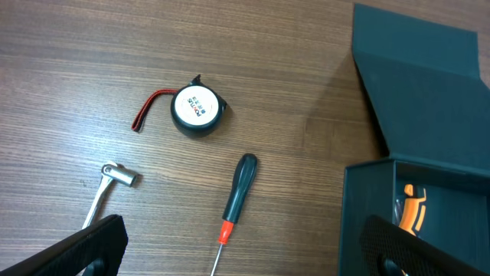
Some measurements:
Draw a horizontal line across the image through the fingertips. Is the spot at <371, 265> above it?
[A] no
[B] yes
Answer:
[A] no
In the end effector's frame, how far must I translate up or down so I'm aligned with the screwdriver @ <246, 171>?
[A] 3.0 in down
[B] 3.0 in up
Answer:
[A] 3.0 in down
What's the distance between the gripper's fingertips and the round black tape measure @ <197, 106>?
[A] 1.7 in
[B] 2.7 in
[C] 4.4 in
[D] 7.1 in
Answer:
[D] 7.1 in
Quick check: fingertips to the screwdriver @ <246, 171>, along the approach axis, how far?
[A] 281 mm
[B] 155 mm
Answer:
[B] 155 mm
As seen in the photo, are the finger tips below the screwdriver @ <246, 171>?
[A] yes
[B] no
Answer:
[A] yes
